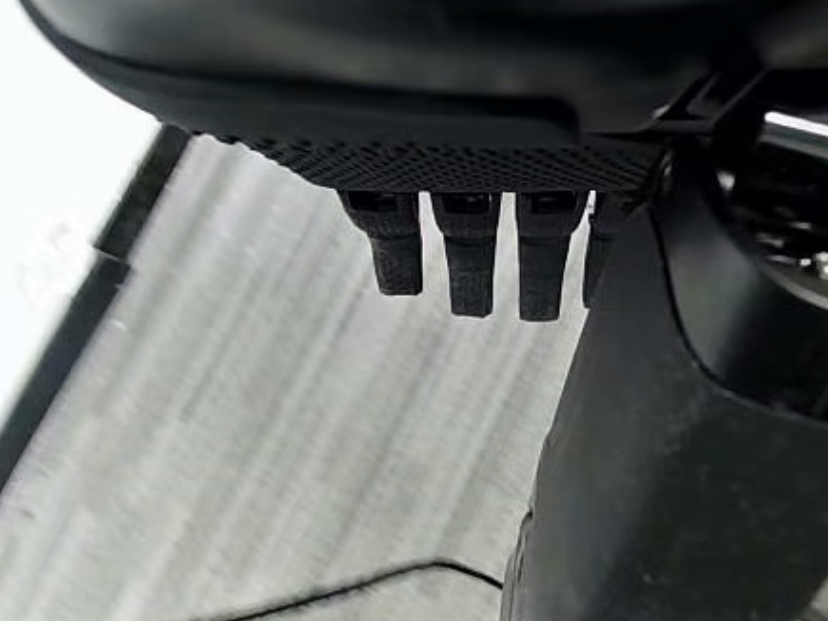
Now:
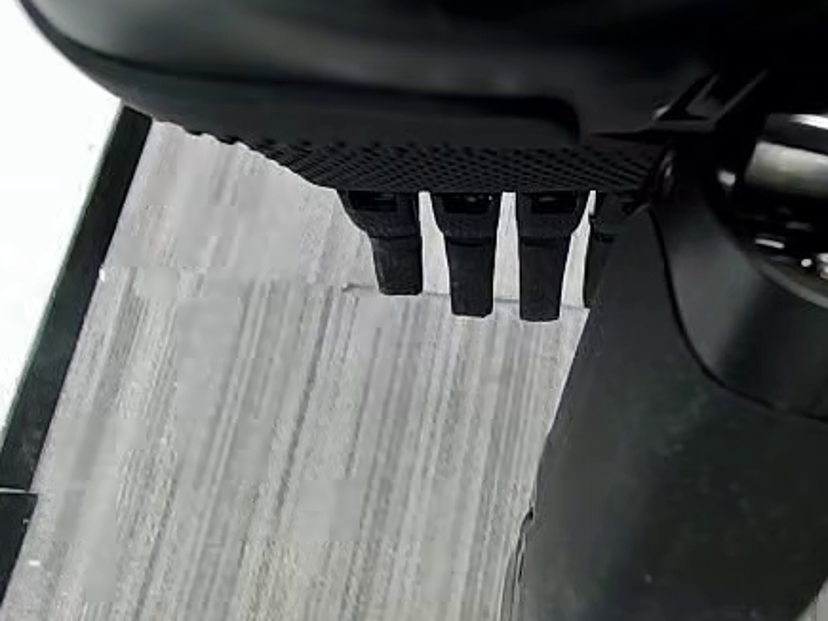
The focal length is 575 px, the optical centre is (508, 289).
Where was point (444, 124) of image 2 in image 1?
on the gripper
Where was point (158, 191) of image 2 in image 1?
hidden
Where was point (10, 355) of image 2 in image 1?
[127, 144]
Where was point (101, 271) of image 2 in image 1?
hidden
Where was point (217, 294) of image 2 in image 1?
hidden
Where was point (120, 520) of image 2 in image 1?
[199, 313]
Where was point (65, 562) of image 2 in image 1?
[146, 336]
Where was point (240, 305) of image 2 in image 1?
hidden
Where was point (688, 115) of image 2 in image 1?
on the gripper
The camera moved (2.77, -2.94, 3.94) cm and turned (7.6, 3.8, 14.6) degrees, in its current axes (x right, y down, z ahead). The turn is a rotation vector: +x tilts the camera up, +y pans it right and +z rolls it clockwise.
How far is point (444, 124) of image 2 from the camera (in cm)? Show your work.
Match in image 1: it moves with the camera, so can't triangulate
Estimated depth ≈ 6.2 cm
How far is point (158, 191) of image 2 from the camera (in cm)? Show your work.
Match in image 1: hidden, so can't triangulate
Estimated depth ≈ 73.8 cm
